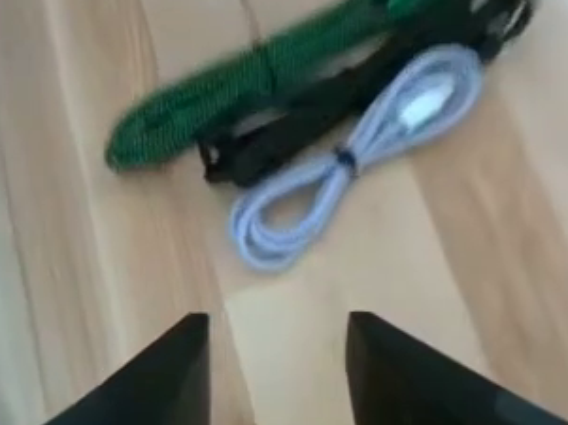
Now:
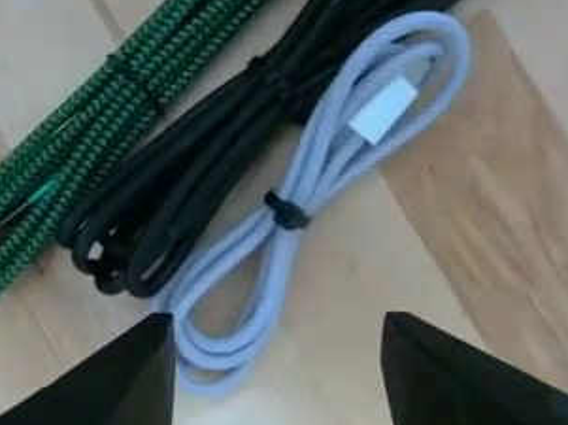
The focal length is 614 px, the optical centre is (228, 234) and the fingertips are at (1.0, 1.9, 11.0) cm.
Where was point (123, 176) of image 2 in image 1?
[245, 114]
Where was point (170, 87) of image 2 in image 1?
[289, 74]
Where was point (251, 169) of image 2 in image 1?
[330, 131]
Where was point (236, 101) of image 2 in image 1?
[329, 88]
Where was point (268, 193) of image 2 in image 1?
[336, 144]
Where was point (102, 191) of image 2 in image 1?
[229, 120]
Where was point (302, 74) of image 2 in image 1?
[374, 80]
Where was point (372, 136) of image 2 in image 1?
[409, 125]
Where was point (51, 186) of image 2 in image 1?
[191, 114]
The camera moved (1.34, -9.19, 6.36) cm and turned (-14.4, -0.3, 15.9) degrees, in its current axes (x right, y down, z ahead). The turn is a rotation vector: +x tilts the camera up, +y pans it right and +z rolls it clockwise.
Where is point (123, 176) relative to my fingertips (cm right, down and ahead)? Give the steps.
Same point in image 1: (245, 114)
Lens distortion: small
Corrected for the turn = (245, 114) rotated by (14.4, 0.3, -15.9) degrees = (191, -57)
Parallax in y = -57 − 176 = -233 px
Pixels from centre = -57 − 234 = -291 px
Depth = (focal length × move down − pixels from centre × move ahead) ÷ parallax = (614 × (-9.19) − (-291) × 6.36) ÷ (-233) = (-5642.66 − (-1850.76)) ÷ (-233) = -3791.9 ÷ (-233) = 16.3 cm
Right of the camera = (x − centre x) × depth ÷ focal length = (123 − 228) × 16.3 ÷ 614 = -2.8 cm
Down from the camera = (y − centre y) × depth ÷ focal length = (176 − 234) × 16.3 ÷ 614 = -1.5 cm
Offset = (right, down, depth) − fingertips = (-2.8, -1.5, 16.3) − (1.0, 1.9, 11.0) = (-3.8, -3.4, 5.3) cm
Between the fingers? no
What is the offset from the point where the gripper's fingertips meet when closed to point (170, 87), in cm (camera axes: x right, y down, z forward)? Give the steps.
Same point in image 1: (289, 74)
Lens distortion: small
Corrected for the turn = (289, 74) rotated by (14.4, 0.3, -15.9) degrees = (225, -117)
Parallax in y = -117 − 87 = -204 px
Pixels from centre = -117 − 234 = -351 px
Depth = (focal length × move down − pixels from centre × move ahead) ÷ parallax = (614 × (-9.19) − (-351) × 6.36) ÷ (-204) = (-5642.66 − (-2232.36)) ÷ (-204) = -3410.3 ÷ (-204) = 16.7 cm
Right of the camera = (x − centre x) × depth ÷ focal length = (170 − 228) × 16.7 ÷ 614 = -1.6 cm
Down from the camera = (y − centre y) × depth ÷ focal length = (87 − 234) × 16.7 ÷ 614 = -4.0 cm
Offset = (right, down, depth) − fingertips = (-1.6, -4.0, 16.7) − (1.0, 1.9, 11.0) = (-2.6, -5.9, 5.7) cm
Between the fingers? no
